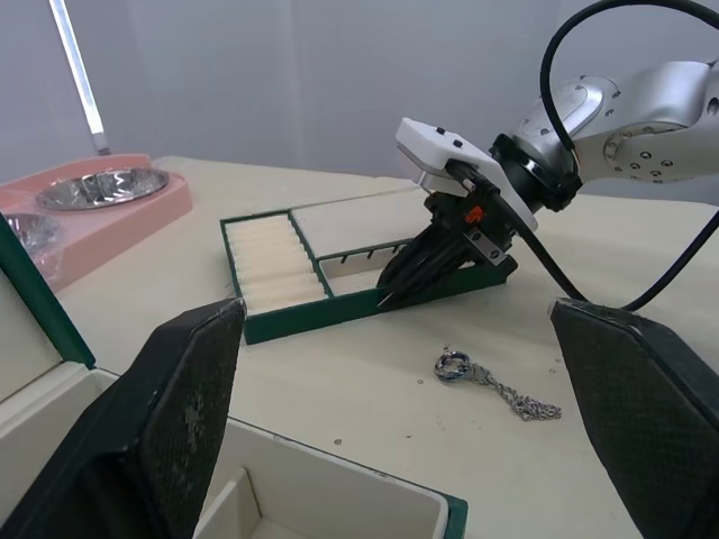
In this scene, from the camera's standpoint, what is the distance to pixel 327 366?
274 mm

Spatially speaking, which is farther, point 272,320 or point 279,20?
point 279,20

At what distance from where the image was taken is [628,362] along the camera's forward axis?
0.072 m

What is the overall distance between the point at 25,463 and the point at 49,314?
60 mm

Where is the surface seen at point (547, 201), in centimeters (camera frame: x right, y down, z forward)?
(12.2, -4.4, 28.4)

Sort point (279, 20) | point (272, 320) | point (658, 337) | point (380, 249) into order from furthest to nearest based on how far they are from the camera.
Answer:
point (279, 20) → point (380, 249) → point (272, 320) → point (658, 337)

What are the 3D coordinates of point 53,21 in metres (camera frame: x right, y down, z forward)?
(-0.678, -0.550, 0.973)

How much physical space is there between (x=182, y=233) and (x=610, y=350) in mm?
474

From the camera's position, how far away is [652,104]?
23.7cm

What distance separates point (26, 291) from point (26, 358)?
0.030 m

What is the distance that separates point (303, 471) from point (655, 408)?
11.7 cm

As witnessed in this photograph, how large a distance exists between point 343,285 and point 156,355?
11.19 inches

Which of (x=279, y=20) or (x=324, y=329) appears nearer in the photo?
(x=324, y=329)

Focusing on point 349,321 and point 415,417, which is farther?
point 349,321

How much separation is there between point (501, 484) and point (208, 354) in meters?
0.171

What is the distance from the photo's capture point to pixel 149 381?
0.208 feet

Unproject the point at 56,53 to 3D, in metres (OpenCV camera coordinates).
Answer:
(-0.681, -0.487, 0.987)

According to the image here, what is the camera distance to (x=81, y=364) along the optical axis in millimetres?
201

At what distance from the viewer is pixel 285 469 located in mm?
156

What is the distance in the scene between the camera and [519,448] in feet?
0.705

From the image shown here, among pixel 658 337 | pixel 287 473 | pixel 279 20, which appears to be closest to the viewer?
pixel 658 337

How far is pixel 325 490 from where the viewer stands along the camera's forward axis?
149 mm

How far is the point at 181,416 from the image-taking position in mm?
66
